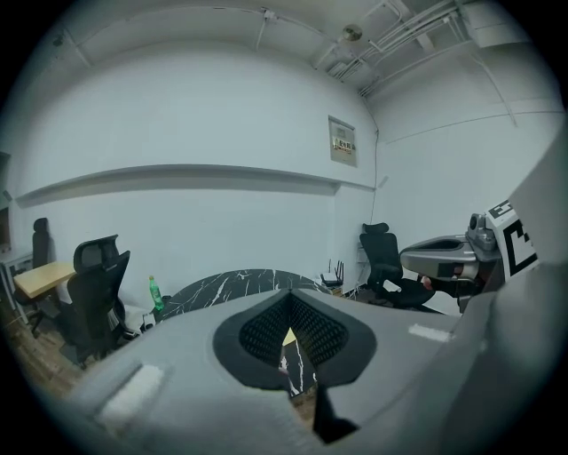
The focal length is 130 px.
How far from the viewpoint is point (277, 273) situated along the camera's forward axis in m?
0.861

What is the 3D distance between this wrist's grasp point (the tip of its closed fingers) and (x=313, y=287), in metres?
0.653

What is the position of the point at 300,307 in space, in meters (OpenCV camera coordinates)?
(0.011, 0.063, 0.091)

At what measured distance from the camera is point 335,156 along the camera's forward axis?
4.229 ft

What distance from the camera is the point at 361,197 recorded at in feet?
4.982

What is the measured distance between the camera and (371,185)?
1.553 meters

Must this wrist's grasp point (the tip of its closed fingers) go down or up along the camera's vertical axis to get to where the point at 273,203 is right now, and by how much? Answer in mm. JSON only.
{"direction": "up", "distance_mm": 239}

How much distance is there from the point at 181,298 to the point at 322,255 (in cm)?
132.4

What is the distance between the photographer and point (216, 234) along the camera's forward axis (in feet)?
3.318

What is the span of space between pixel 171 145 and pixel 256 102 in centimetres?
76.6

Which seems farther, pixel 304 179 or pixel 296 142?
pixel 304 179

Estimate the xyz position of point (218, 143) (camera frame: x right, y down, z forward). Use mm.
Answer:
(-503, -604, 846)

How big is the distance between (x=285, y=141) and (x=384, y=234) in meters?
1.504

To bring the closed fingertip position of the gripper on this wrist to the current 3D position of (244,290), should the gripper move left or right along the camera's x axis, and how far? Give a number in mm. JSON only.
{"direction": "left", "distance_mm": 227}

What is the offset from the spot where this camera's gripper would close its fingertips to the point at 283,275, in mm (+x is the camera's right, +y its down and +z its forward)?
(-27, 275, 729)

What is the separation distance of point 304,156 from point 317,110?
60.8cm

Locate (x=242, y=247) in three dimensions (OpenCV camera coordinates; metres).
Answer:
(-0.373, 0.196, 1.104)

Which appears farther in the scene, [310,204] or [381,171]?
[381,171]

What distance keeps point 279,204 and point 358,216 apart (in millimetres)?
994

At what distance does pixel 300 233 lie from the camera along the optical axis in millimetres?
1317

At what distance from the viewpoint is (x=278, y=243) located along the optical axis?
1.231 meters

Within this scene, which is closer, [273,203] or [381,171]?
[273,203]

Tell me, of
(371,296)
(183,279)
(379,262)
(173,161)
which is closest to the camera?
(173,161)

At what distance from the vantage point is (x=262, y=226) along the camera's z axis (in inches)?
45.69

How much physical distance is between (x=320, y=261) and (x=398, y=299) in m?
0.852

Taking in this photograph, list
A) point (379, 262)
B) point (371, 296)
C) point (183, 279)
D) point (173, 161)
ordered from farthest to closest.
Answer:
point (371, 296) → point (379, 262) → point (183, 279) → point (173, 161)

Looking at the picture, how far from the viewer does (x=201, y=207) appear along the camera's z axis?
3.134 ft
